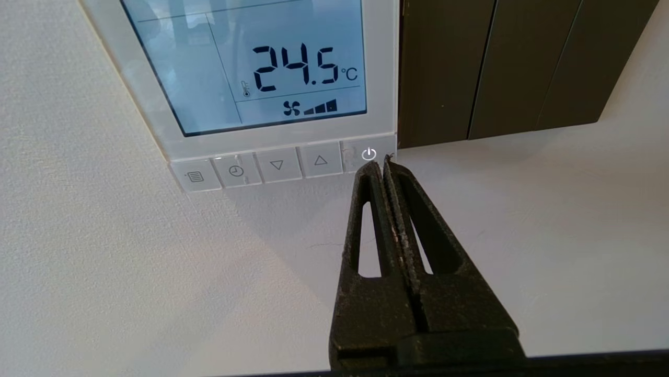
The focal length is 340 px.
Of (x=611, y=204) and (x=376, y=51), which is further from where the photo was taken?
(x=611, y=204)

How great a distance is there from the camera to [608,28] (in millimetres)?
111

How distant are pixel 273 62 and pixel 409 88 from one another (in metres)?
0.047

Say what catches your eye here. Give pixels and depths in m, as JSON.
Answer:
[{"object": "dark brown plate", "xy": [496, 68], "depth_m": 0.116}, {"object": "panel", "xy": [157, 113], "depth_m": 0.111}, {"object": "power button", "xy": [369, 154], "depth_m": 0.126}]

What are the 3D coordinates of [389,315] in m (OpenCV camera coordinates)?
(0.011, 0.027, 0.073)

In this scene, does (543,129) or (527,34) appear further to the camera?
(543,129)

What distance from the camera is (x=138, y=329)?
0.222m

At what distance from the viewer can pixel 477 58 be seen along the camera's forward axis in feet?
0.370

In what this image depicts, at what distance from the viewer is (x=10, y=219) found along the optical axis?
0.154 meters

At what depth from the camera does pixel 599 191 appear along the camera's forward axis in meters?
0.172

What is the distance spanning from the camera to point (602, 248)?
200 millimetres

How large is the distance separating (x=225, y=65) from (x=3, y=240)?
0.505 ft

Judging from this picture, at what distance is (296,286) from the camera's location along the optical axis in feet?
0.671

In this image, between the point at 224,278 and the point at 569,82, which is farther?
the point at 224,278

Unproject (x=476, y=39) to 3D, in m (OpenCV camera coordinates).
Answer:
(0.045, -0.049, 0.108)

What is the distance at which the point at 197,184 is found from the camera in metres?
0.131

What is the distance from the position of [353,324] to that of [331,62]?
76mm

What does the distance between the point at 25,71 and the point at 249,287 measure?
14.3cm
